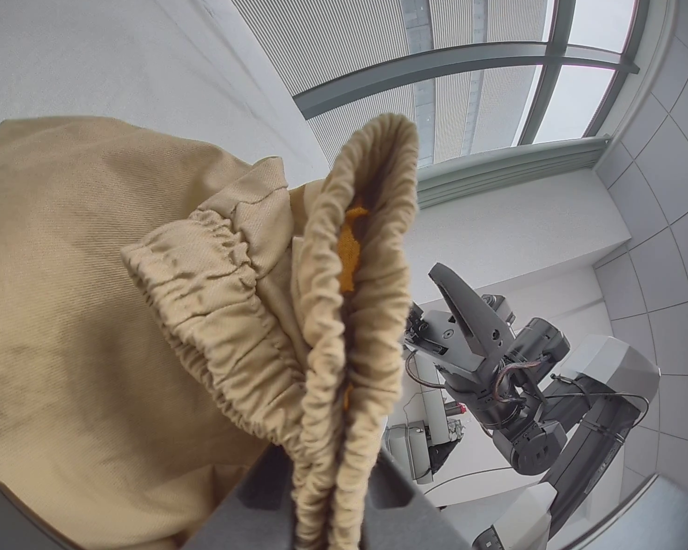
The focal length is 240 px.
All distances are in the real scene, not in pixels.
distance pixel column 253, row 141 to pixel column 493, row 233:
1.9 m
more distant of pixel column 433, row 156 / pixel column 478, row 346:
pixel column 433, row 156
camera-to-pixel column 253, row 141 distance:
0.4 m
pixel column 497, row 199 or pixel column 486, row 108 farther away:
pixel column 497, row 199
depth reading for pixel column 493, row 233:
1.8 m
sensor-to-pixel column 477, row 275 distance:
1.7 m
